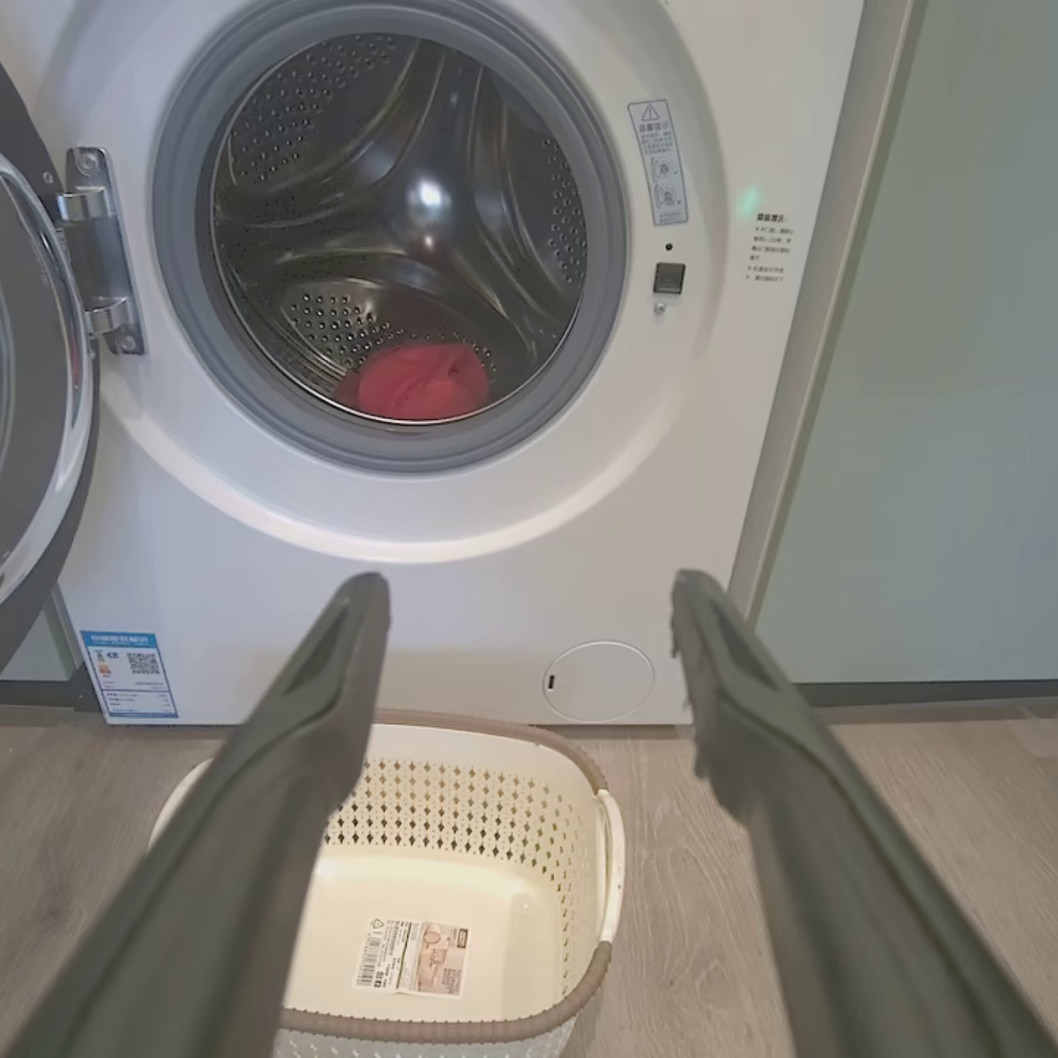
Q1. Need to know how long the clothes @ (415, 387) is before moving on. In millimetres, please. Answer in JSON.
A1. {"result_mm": 112}

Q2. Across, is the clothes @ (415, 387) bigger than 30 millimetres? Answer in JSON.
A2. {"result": true}

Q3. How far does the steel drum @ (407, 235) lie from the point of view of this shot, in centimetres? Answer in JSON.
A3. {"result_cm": 52.3}

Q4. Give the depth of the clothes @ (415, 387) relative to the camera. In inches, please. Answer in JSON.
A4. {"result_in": 22.8}

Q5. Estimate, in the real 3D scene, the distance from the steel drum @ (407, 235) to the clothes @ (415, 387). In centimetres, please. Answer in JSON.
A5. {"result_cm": 11.6}

